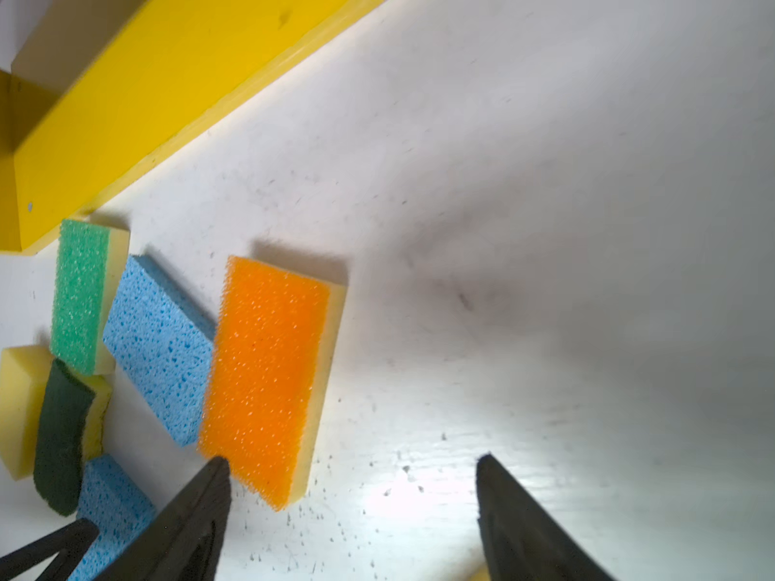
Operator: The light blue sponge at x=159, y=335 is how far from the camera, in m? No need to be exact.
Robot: 0.23 meters
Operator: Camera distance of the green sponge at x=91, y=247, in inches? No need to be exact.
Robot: 10 inches
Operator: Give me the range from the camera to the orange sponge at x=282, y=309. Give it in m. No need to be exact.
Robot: 0.17 meters
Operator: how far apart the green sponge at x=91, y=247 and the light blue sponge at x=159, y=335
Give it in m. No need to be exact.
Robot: 0.10 meters
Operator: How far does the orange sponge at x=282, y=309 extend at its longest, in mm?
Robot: 116 millimeters
